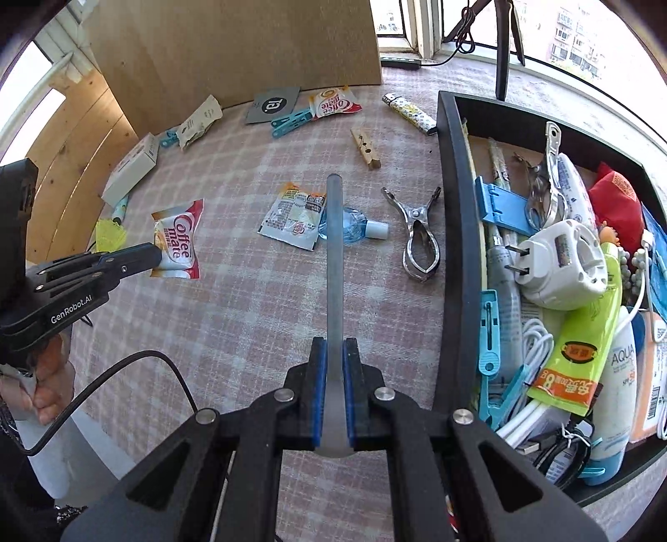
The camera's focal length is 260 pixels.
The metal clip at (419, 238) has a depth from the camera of 19.3 cm.
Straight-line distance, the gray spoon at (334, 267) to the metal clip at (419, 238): 9.7 cm.
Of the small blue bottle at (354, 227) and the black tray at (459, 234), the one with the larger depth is the small blue bottle.
